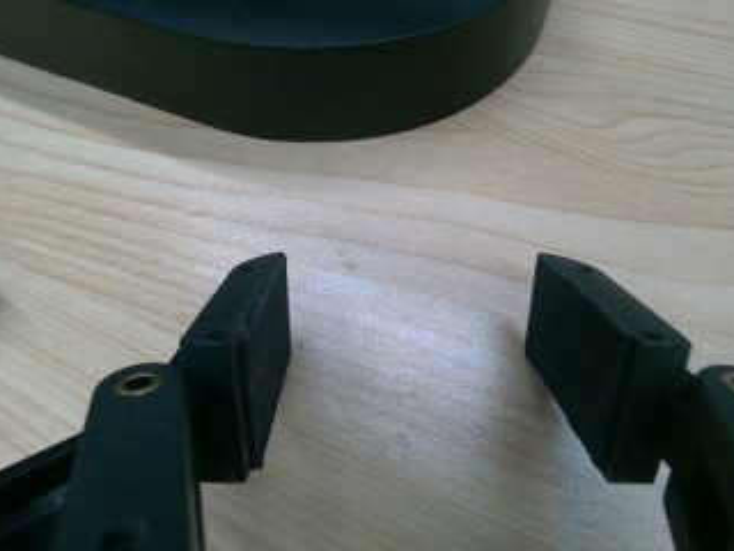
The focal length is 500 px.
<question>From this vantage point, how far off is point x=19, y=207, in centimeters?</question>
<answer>12.7</answer>
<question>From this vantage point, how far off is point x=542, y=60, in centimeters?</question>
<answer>15.5</answer>
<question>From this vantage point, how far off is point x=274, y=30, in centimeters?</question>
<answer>15.7</answer>
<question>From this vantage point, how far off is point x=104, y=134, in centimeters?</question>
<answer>14.0</answer>
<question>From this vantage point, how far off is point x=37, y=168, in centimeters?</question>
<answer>13.4</answer>
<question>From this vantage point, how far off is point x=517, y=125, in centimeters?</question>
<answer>14.2</answer>
